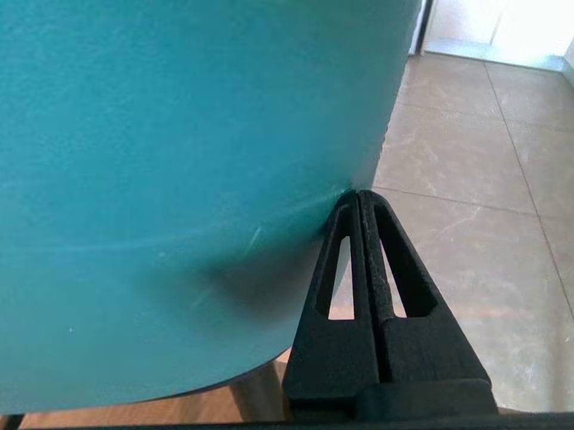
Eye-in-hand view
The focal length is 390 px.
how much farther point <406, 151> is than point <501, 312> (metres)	0.477
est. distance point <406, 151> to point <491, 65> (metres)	1.032
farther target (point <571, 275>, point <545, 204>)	point <545, 204>
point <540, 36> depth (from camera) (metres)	1.786
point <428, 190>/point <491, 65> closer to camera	point <428, 190>
